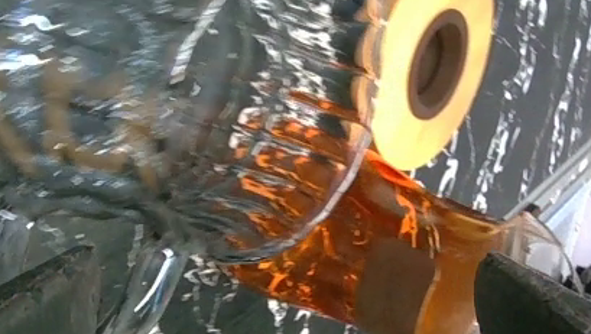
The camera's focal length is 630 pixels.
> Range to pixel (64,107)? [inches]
6.3 inches
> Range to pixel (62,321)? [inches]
4.8 inches
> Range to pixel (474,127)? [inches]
18.4 inches
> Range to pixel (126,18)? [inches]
6.0 inches
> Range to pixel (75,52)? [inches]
6.2 inches
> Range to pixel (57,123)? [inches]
6.3 inches
